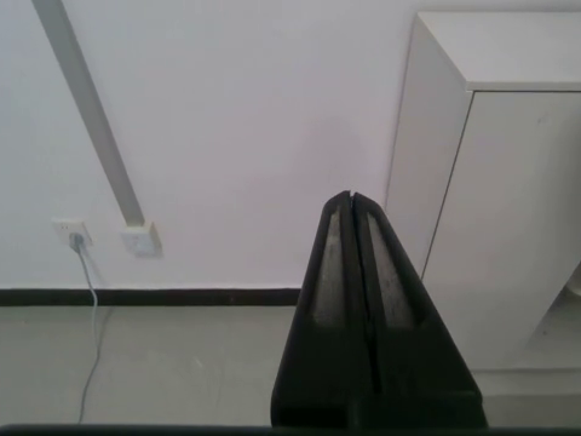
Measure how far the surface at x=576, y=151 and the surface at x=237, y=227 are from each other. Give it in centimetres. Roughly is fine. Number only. 64
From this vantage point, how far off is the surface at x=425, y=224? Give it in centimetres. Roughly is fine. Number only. 53
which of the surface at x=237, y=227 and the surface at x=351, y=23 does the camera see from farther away surface at x=237, y=227
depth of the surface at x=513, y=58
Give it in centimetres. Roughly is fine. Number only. 41
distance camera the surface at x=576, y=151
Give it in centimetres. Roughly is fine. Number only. 42
